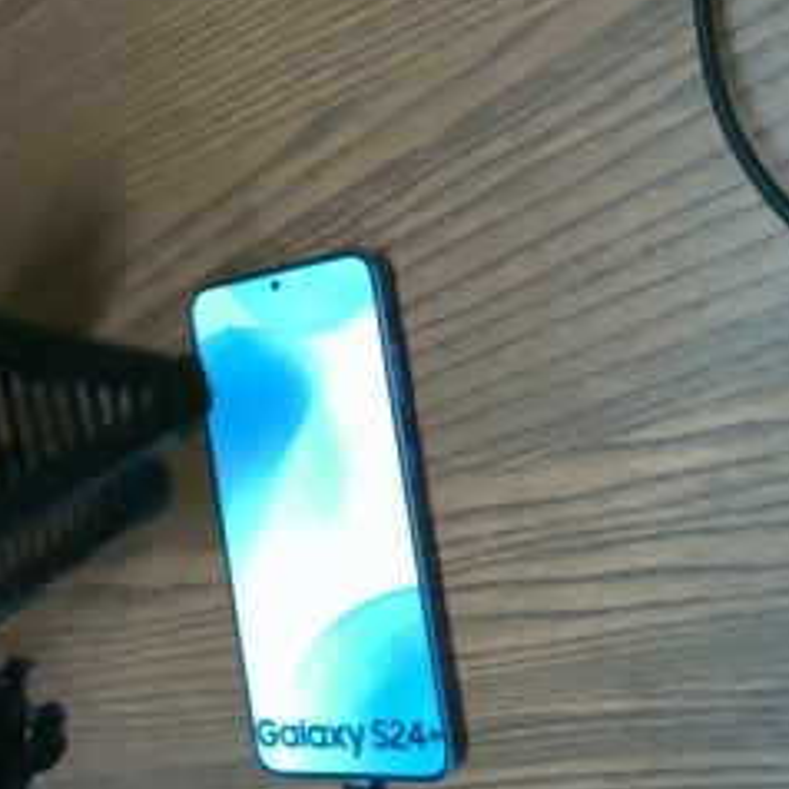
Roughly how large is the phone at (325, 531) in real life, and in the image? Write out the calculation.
Actual span ≈ 15.7 cm
Edges: (287, 268), (361, 776)
Span in pixels = sqrt((361 - 287)^2 + (776 - 268)^2) = 513 px
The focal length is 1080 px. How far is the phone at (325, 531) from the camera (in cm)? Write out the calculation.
Depth = focal length * actual span / span in pixels = 1080 * 15.7 / 513 = 33.1 cm
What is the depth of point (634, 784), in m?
0.298
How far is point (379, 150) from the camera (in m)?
0.328
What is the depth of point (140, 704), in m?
0.377
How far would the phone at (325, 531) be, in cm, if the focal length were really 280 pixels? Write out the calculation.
Depth = focal length * actual span / span in pixels = 280 * 15.7 / 513 = 8.6 cm
